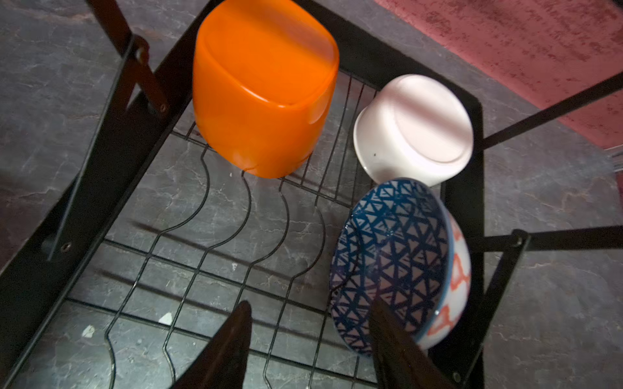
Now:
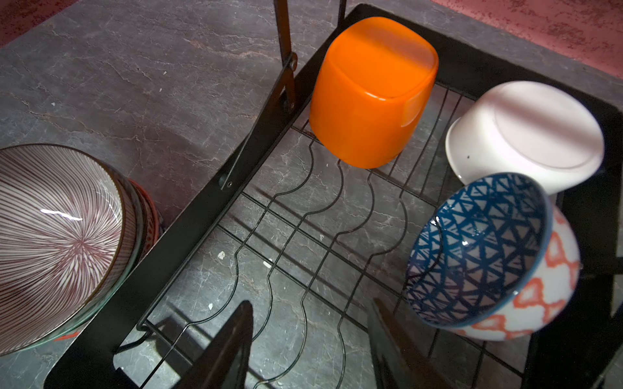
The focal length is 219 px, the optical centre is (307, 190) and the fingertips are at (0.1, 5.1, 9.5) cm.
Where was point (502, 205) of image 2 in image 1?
[406, 204]
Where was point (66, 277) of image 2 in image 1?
out of view
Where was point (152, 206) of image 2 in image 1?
out of view
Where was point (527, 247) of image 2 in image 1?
[427, 243]
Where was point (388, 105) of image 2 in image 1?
[289, 112]
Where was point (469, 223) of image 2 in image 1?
[380, 221]
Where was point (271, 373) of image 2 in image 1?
out of view
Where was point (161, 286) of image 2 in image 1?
out of view
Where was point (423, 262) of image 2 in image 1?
[344, 268]
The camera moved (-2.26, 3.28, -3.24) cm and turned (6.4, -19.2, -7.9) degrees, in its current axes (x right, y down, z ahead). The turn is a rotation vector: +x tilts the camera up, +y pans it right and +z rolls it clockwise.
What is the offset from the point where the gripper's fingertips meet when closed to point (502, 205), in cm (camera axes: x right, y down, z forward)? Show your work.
In image 1: (406, 204)
Lens distortion: small
Corrected for the turn = (406, 204) rotated by (-6.4, 19.2, 7.9) degrees = (512, 259)
Parallax in y = 259 - 205 = 54 px
Pixels from centre = 259 - 190 = 69 px
Depth = (focal length · move down - pixels from centre · move ahead) / parallax = (219 · 3.28 - 69 · (-3.24)) / 54 = (718.32 - (-223.56)) / 54 = 941.88 / 54 = 17.4 cm
Right of the camera = (x - centre x) · depth / focal length = (502 - 307) · 17.4 / 219 = 15.5 cm
Down from the camera = (y - centre y) · depth / focal length = (205 - 190) · 17.4 / 219 = 1.2 cm
From the fingertips = (right, down, depth) - fingertips = (15.5, 1.2, 17.4) - (0.1, 5.1, 9.5) = (15.4, -3.9, 7.9) cm
Between the fingers? no
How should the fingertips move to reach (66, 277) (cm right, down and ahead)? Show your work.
In image 1: out of view, so can't triangulate
Estimated depth ≈ 15.8 cm
Right of the camera ≈ -17.5 cm
Down from the camera ≈ 5.9 cm
From the fingertips = (right, down, depth) - fingertips = (-17.5, 5.9, 15.8) - (0.1, 5.1, 9.5) = (-17.6, 0.8, 6.3) cm
Between the fingers? no
